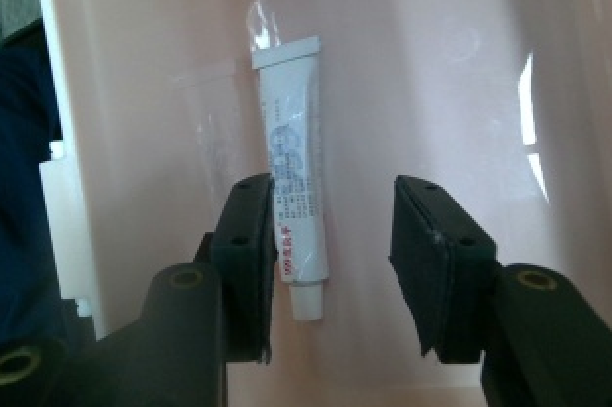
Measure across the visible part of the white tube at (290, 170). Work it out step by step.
Physical size: about 12.8 cm
Opposite edges: (286, 45), (295, 320)
Size in pixels = sqrt((295 - 286)^2 + (320 - 45)^2) = 275 px
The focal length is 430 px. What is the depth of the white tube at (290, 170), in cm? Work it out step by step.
Depth = focal length * physical size / size in pixels = 430 * 12.8 / 275 = 20.0 cm
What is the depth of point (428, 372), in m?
0.20
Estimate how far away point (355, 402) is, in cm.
21.1
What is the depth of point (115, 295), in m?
0.10
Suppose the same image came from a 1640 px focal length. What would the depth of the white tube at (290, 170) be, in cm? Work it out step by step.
Depth = focal length * physical size / size in pixels = 1640 * 12.8 / 275 = 76.3 cm
